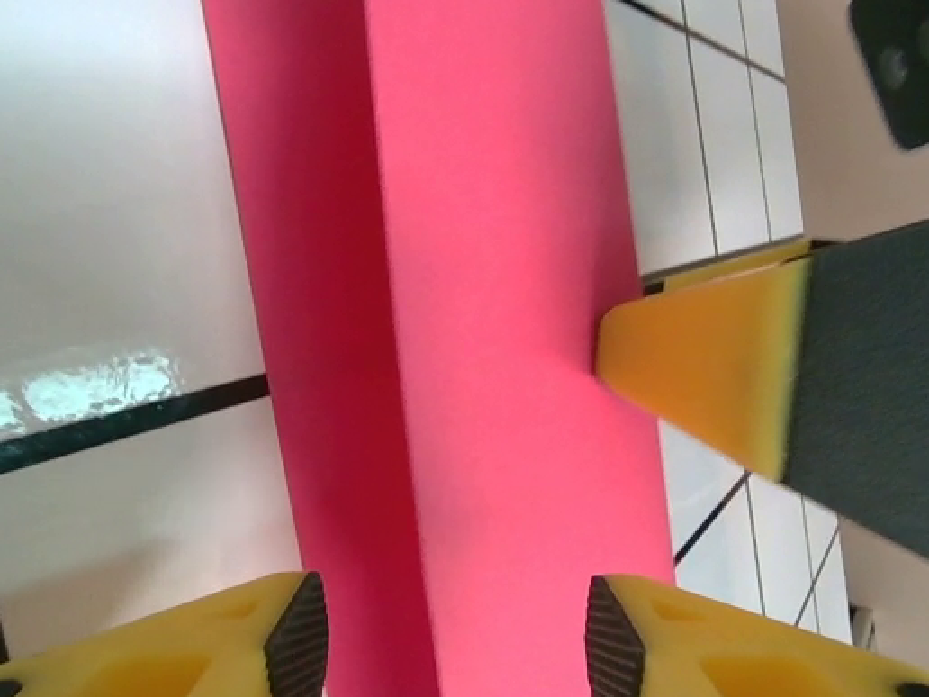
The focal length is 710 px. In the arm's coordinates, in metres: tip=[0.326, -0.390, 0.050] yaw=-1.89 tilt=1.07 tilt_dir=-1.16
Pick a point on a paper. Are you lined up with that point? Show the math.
Paper: pixel (487, 271)
Spot straight below the gripper: (266, 578)
Error right in the image: about 0.018 m
Error up in the image: about 0.051 m
Image right, in the arm's axes = (cos(yaw), sin(yaw)) = (cos(-1.89), sin(-1.89)) = (-0.314, -0.949)
Image up, in the arm's axes = (-sin(yaw), cos(yaw)) = (0.949, -0.314)
Move = error right * image right + error up * image up = 0.018 * (-0.314, -0.949) + 0.051 * (0.949, -0.314) = (0.043, -0.033) m
Goal = tip + move = (0.326, -0.390) + (0.043, -0.033) = (0.369, -0.423) m
Length of the move = sqrt(0.043^2 + (-0.033)^2) = 0.054 m
Lined up (within 0.02 m)? 0.054 >= 0.02, so no
